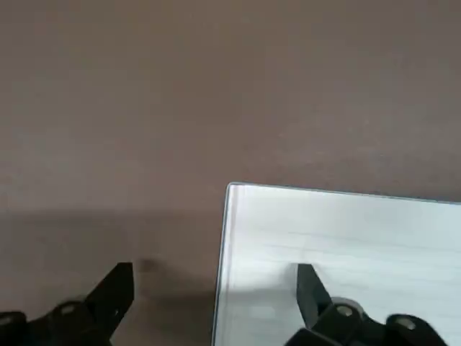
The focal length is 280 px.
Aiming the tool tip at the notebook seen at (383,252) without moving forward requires 88mm right and 12mm up.
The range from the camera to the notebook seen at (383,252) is 146mm.
